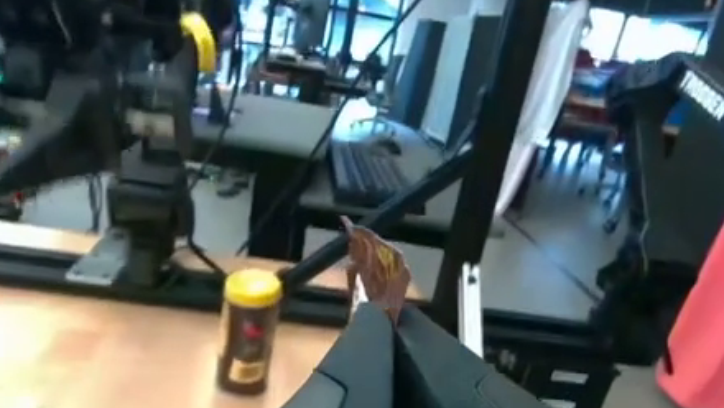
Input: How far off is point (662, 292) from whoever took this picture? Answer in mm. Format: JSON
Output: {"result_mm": 659}
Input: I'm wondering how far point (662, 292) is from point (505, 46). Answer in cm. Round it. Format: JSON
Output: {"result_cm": 36}
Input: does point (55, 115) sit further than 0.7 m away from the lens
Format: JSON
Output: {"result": false}
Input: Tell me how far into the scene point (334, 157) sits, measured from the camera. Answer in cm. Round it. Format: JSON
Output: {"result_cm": 107}
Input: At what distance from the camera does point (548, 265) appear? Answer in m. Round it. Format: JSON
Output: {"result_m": 3.32}
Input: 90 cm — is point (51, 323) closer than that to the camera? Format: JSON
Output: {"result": true}
